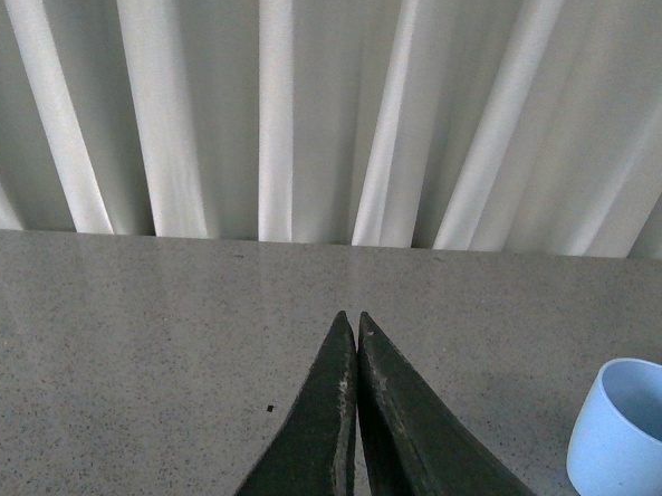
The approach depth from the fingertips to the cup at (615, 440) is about 11.1 cm.
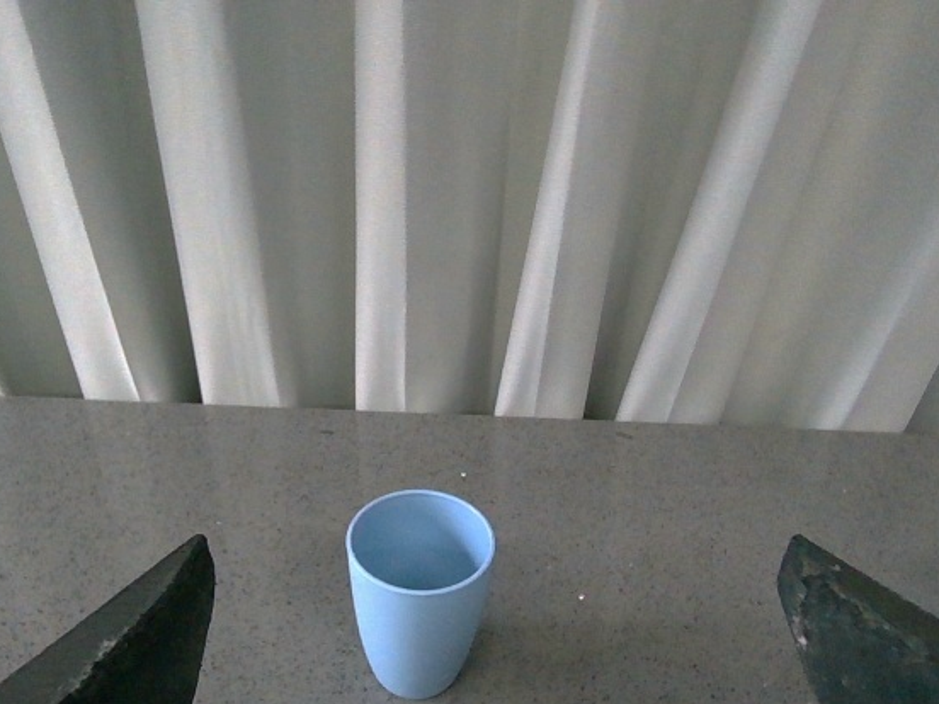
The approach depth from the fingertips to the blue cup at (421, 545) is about 23.3 cm.
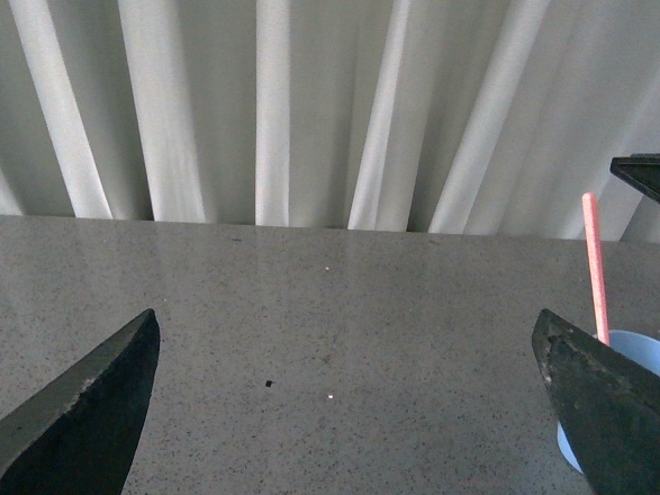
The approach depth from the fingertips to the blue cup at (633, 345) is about 17.1 cm.
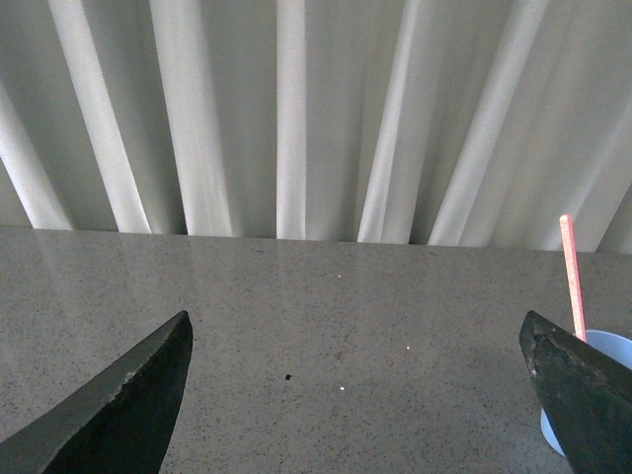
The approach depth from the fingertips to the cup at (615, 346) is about 16.7 cm.
